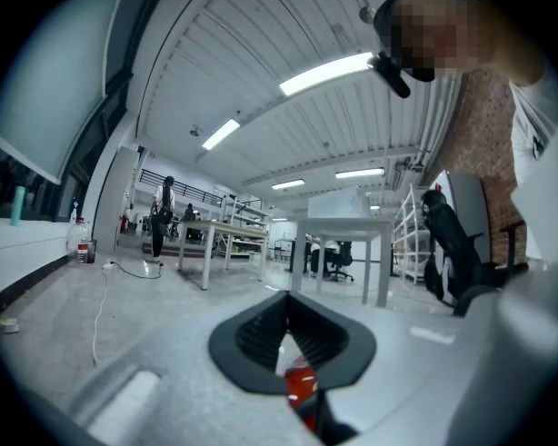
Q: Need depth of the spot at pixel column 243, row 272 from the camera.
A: 2226 millimetres
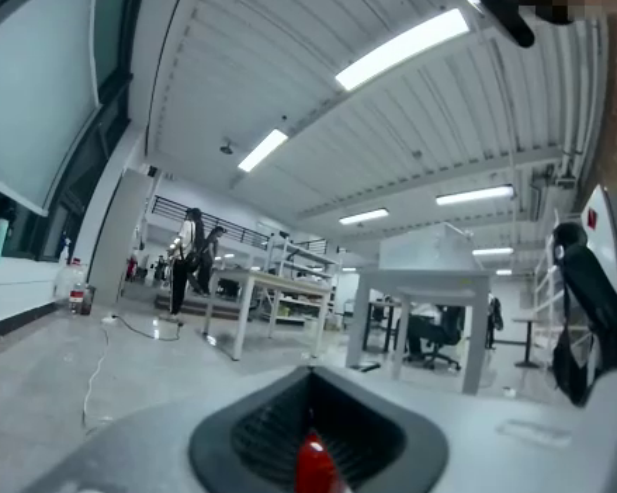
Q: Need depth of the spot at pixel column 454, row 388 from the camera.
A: 1352 millimetres
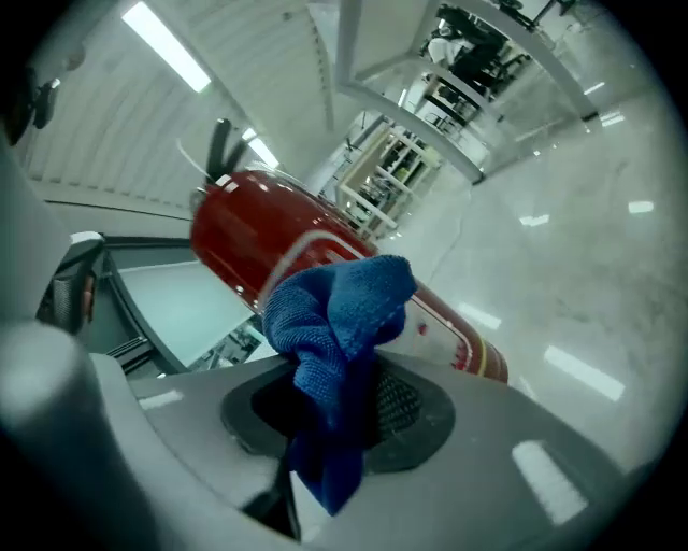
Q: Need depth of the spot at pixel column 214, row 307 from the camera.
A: 1578 millimetres
